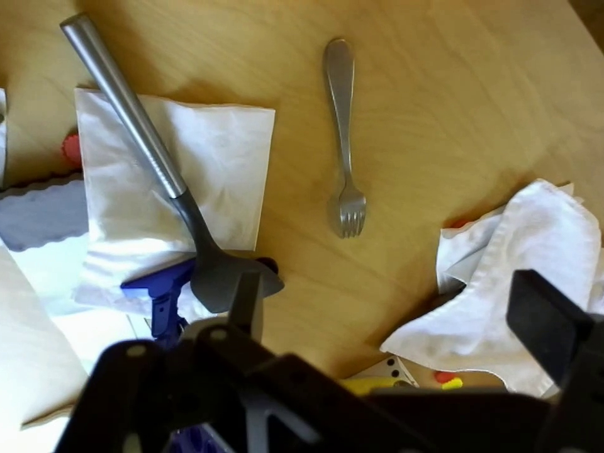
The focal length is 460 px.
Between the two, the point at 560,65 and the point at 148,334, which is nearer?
the point at 560,65

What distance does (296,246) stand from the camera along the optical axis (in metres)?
0.509

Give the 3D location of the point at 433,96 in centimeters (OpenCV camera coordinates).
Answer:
(12.3, -12.2, 43.3)

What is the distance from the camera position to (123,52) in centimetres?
36.4

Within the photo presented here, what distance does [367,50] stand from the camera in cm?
39.7

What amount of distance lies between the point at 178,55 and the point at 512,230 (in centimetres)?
39.5

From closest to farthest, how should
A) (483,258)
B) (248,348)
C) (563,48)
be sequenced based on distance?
(248,348), (563,48), (483,258)

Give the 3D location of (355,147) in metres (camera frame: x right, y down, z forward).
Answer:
(0.052, -0.077, 0.451)

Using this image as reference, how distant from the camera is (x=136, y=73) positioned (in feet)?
1.232

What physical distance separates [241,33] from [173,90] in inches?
2.90

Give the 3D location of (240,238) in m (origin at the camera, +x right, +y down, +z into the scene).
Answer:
(-0.065, 0.012, 0.488)

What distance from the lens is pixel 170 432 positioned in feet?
0.369

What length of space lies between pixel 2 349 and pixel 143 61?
367 millimetres

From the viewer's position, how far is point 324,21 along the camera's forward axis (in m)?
0.378

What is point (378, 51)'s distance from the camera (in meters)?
0.400

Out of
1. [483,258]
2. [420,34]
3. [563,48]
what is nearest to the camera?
[420,34]

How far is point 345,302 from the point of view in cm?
57.6

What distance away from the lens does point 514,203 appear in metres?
0.506

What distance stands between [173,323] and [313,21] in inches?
12.16

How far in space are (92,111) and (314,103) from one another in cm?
18.8

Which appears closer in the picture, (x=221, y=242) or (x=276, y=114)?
(x=276, y=114)

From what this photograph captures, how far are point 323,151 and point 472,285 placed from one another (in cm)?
24.0

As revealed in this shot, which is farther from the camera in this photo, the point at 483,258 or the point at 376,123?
the point at 483,258
